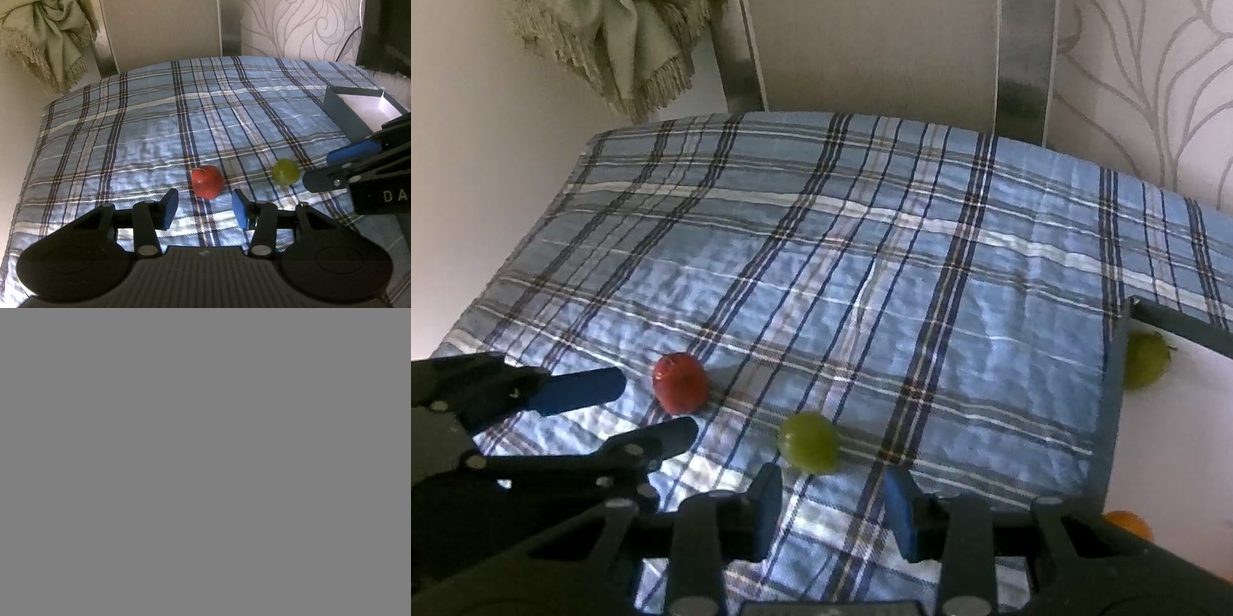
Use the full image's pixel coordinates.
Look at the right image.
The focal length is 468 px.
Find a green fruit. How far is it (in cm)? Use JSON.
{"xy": [809, 442], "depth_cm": 19.8}
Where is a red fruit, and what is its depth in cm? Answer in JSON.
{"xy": [680, 382], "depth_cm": 22.4}
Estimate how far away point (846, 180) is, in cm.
35.1
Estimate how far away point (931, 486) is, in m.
0.198
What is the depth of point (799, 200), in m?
0.346
